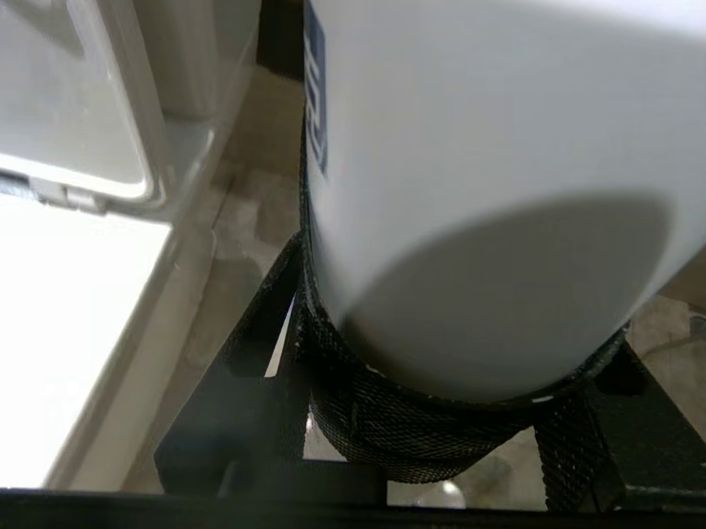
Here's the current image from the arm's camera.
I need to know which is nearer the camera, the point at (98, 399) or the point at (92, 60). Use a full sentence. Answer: Looking at the point at (98, 399) and the point at (92, 60), what sits nearer the lens is the point at (92, 60).
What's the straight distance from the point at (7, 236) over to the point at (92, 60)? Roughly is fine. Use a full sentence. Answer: The actual distance between the point at (7, 236) and the point at (92, 60) is close to 18 centimeters.
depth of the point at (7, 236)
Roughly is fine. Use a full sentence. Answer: The point at (7, 236) lies at roughly 34 centimeters from the camera.
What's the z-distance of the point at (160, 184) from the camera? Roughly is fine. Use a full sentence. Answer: The scene depth at the point at (160, 184) is 32 centimeters.
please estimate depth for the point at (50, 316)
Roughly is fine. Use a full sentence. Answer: The point at (50, 316) sits 33 centimeters from the camera.
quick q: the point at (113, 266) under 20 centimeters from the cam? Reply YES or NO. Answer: NO.
